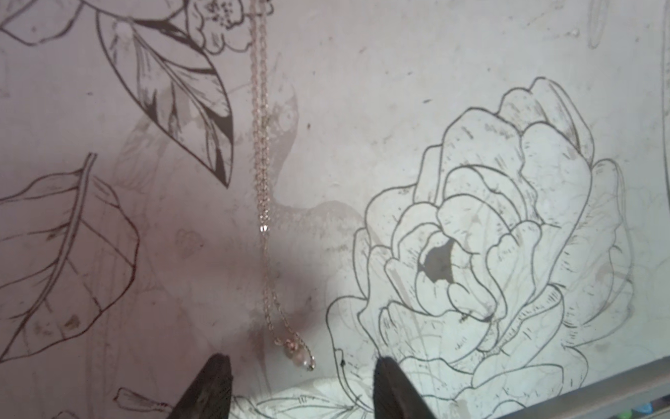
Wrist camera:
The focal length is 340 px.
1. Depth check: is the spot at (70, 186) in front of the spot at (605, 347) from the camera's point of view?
Yes
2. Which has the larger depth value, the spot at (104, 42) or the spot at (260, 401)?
The spot at (260, 401)
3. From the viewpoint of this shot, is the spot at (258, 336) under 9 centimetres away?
No
